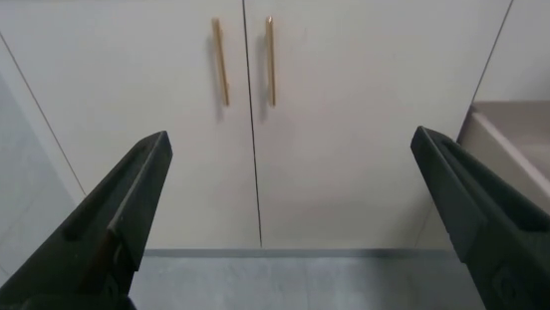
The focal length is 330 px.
Q: Of the spot at pixel <530, 75> and the spot at pixel <256, 271>, is the latter farther from the camera? True or false?
A: true
Q: What distance is there between the spot at pixel <248, 98> and the spot at pixel <256, 271>? Answer in a sentence.
A: In the real scene, the spot at pixel <248, 98> and the spot at pixel <256, 271> are separated by 0.544 metres, point to point.
Q: From where this photo was taken, how far away is the spot at pixel <146, 89>? Answer in a sentence.
A: From where the picture was taken, the spot at pixel <146, 89> is about 0.566 metres away.
Q: Quick one: depth of the spot at pixel <212, 289>? Answer in a sentence.
A: The image puts the spot at pixel <212, 289> at a depth of 0.877 metres.
